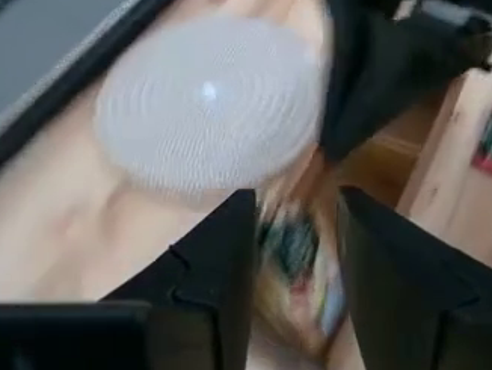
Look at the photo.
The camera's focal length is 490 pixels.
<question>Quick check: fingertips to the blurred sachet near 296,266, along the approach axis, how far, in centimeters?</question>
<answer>around 12.5 cm</answer>
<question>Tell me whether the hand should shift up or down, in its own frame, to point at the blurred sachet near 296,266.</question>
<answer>down</answer>
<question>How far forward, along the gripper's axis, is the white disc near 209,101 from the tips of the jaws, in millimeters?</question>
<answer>around 302 mm</answer>
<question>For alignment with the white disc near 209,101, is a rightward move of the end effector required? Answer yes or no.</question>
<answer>no</answer>
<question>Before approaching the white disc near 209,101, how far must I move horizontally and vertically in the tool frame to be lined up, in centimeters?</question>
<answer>left by 5.0 cm, down by 6.7 cm</answer>
